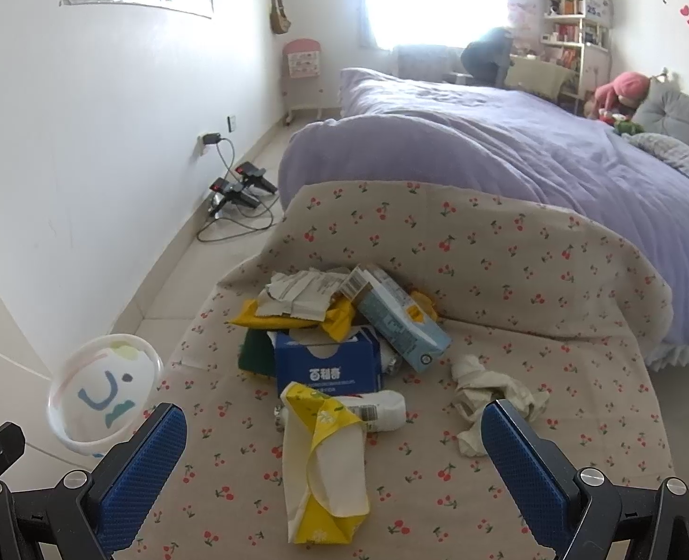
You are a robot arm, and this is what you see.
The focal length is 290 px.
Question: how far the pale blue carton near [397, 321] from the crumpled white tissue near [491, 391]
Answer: 11.1 centimeters.

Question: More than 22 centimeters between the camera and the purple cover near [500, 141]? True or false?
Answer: True.

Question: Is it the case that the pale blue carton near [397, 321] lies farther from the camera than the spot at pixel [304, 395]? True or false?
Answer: True.

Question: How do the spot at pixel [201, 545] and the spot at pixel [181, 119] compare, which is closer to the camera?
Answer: The spot at pixel [201, 545].

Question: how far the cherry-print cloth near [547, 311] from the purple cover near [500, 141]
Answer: 33.3 centimeters.

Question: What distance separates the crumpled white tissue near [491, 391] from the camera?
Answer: 27.4 centimeters.

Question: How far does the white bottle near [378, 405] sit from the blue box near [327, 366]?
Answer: 5.7 centimeters.

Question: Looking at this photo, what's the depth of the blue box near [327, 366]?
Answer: 29.1 centimeters.

